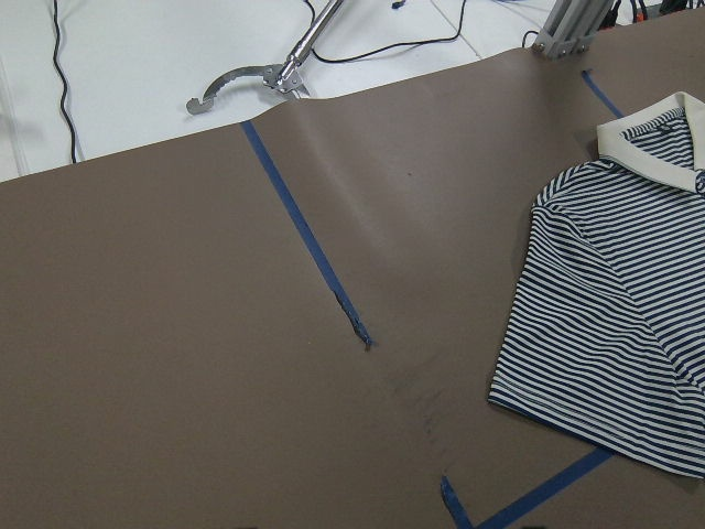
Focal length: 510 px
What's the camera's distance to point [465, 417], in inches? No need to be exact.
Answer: Approximately 15 inches
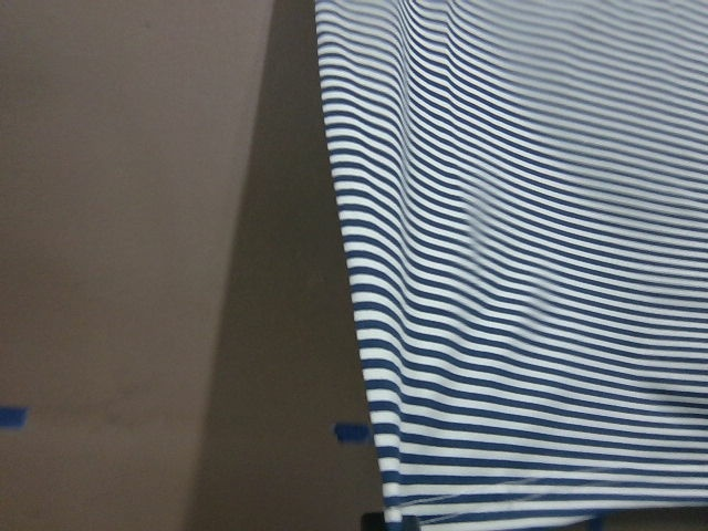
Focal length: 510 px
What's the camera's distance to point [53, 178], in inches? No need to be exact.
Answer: Approximately 10 inches
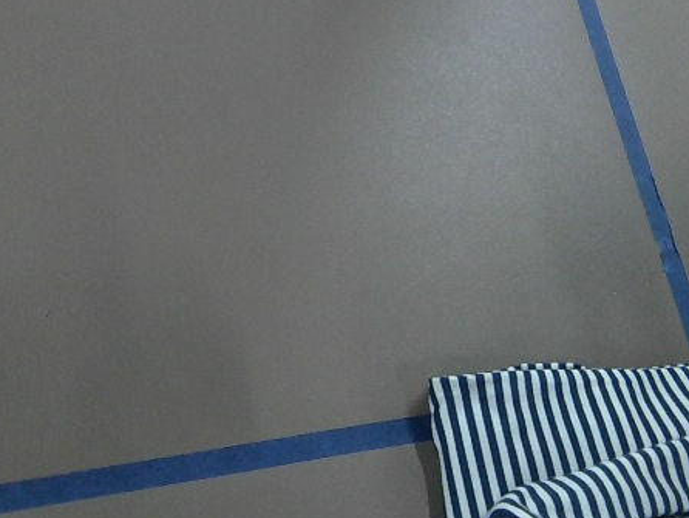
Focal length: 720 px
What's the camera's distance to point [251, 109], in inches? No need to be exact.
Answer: Approximately 12 inches
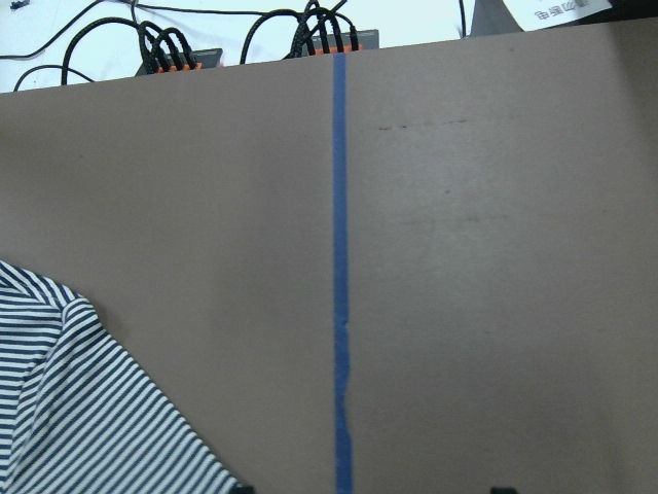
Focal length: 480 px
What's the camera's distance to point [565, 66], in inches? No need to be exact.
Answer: Approximately 14 inches
